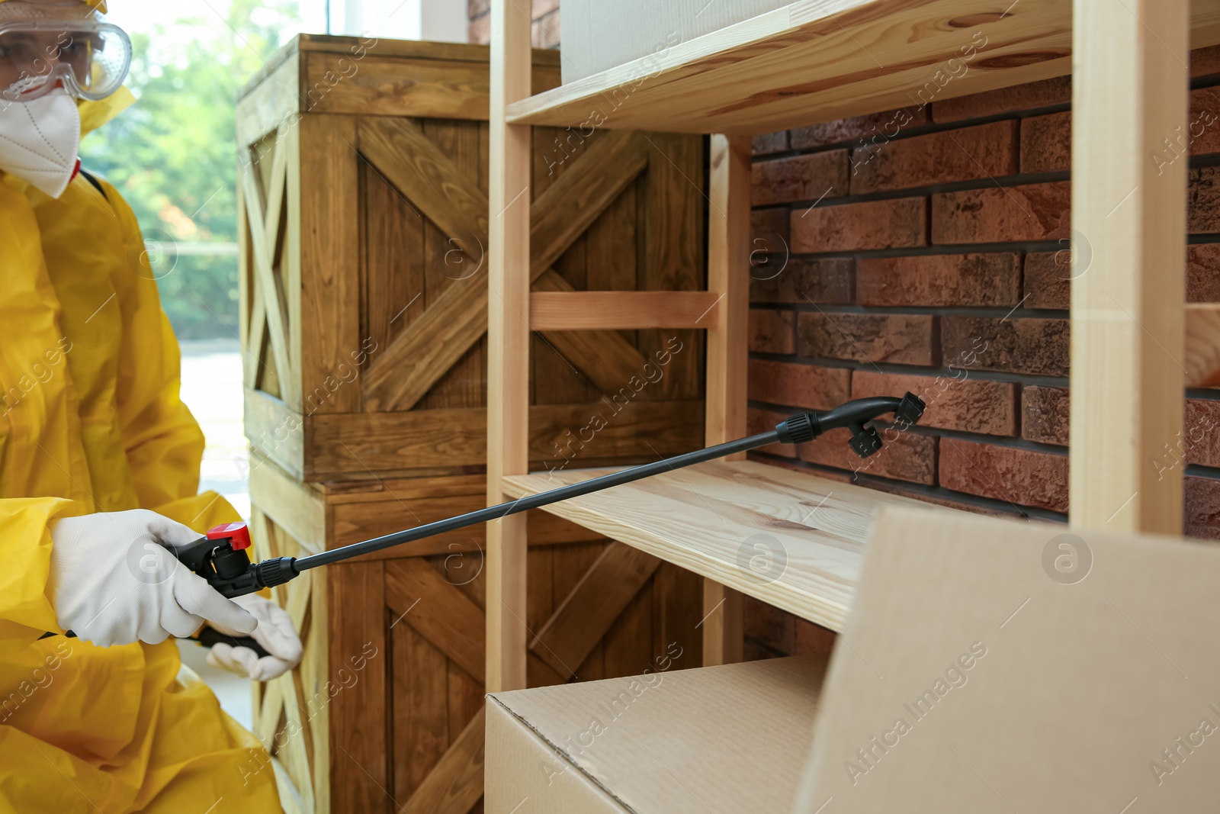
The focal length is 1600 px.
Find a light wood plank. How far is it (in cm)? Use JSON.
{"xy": [729, 355], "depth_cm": 190.9}
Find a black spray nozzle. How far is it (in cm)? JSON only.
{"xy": [853, 421], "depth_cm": 149.8}
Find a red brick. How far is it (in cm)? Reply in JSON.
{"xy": [939, 280], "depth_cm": 170.6}
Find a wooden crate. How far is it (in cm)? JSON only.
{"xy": [425, 266], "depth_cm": 200.3}
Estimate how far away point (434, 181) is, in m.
1.984
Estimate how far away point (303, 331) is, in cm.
196.5
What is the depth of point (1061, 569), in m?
0.991
